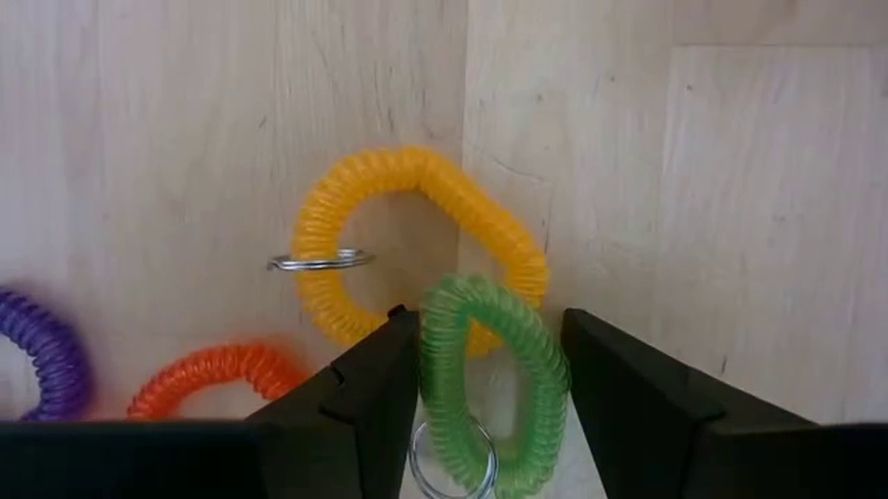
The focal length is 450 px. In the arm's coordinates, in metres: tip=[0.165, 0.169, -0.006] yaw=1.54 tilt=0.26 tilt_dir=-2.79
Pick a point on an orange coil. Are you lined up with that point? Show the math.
Orange coil: pixel (254, 362)
Where the gripper would land: (489, 326)
Error right in the image: about -0.054 m
Error up in the image: about -0.007 m
Image right, in the arm's axes = (cos(yaw), sin(yaw)) = (cos(1.54), sin(1.54)) = (0.031, 1.000)
Image up, in the arm's axes = (-sin(yaw), cos(yaw)) = (-1.000, 0.031)
Move = error right * image right + error up * image up = -0.054 * (0.031, 1.000) + (-0.007) * (-1.000, 0.031) = (0.005, -0.054) m
New position = tip + move = (0.165, 0.169) + (0.005, -0.054) = (0.170, 0.115) m
Length of the move = sqrt(0.005^2 + (-0.054)^2) = 0.054 m
Lined up (within 0.02 m)? 0.054 >= 0.02, so no
